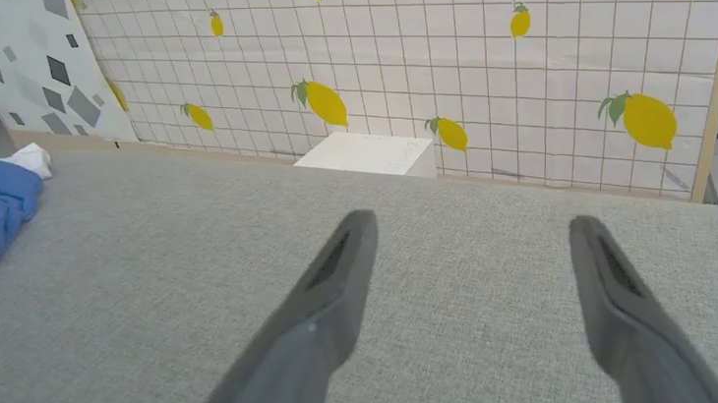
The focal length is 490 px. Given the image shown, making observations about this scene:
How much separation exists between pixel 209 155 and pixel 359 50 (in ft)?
1.680

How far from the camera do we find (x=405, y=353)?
0.204m

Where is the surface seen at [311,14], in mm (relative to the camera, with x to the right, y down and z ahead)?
(-81, -329, 866)

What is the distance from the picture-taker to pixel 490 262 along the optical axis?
244 millimetres

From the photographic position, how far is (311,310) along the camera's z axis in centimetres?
8.4

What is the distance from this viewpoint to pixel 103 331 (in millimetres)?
257

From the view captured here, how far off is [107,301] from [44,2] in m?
1.155

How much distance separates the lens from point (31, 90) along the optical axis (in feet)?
4.567

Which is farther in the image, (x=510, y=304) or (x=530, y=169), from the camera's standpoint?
(x=530, y=169)

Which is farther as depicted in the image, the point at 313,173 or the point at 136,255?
the point at 313,173

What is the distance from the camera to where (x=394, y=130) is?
0.916 m

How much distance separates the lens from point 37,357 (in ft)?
0.825

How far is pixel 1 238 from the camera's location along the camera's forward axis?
1.130 ft

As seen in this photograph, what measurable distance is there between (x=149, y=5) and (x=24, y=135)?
2.431 feet

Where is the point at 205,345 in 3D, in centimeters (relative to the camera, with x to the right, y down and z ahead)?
(-6.6, 6.4, 23.4)

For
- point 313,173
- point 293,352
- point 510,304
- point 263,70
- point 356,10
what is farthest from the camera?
point 263,70

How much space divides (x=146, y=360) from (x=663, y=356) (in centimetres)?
22.2

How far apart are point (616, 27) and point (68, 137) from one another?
54.14 inches

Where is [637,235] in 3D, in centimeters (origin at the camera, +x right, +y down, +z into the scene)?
(15.1, 1.9, 24.3)

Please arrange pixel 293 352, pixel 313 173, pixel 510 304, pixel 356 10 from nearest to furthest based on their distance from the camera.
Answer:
pixel 293 352, pixel 510 304, pixel 313 173, pixel 356 10

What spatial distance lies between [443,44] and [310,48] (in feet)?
0.847

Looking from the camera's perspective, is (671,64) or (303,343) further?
(671,64)

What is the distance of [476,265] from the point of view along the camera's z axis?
243 millimetres
